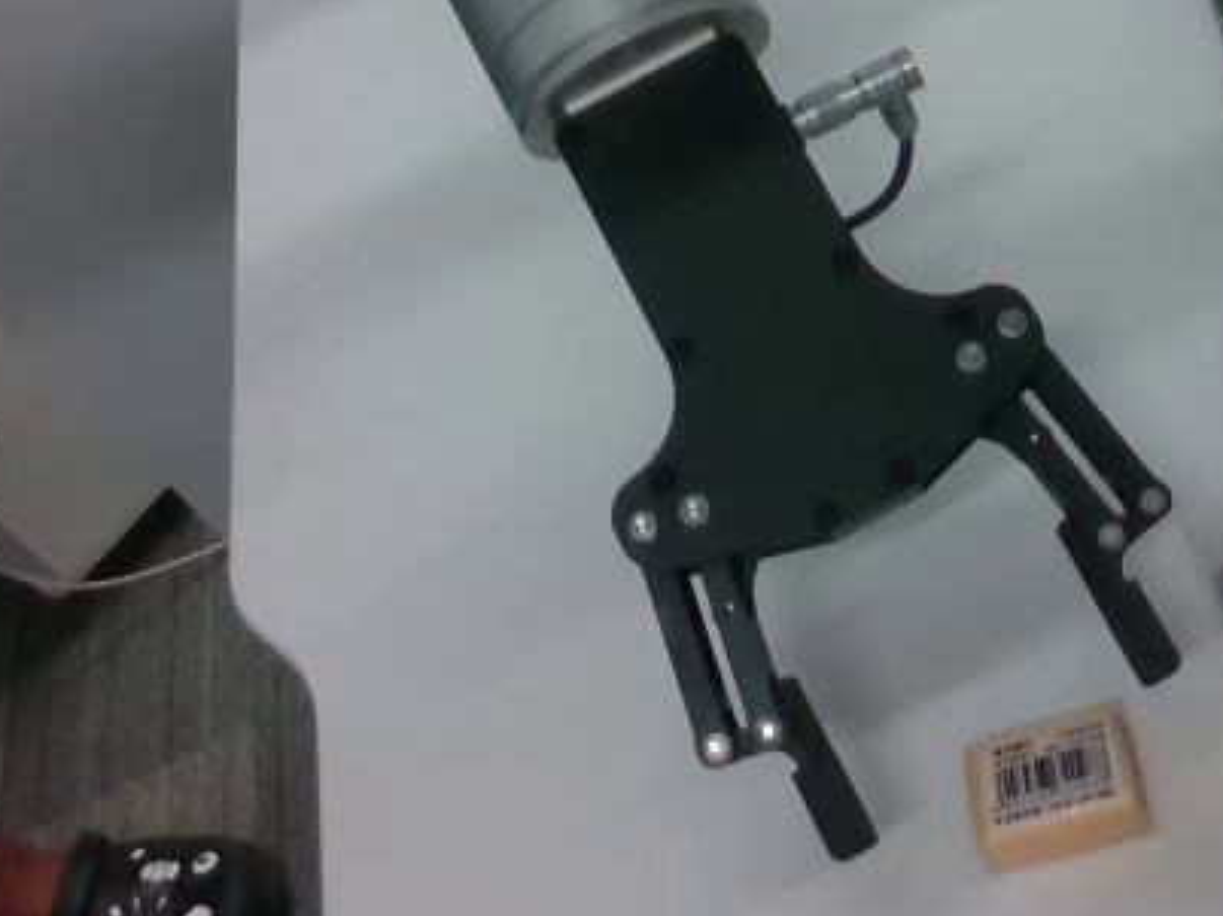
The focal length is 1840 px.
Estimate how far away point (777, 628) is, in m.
0.412
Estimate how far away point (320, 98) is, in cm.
65.2
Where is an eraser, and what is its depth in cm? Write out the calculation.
Position in the image: (1072, 795)
Endpoints: (970, 811), (1140, 764)
Span in the image = sqrt((1140 - 970)^2 + (811 - 764)^2) = 176 px
Physical span: about 3.3 cm
Depth = focal length * physical span / span in the image = 1840 * 3.3 / 176 = 34.5 cm
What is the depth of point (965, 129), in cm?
51.0
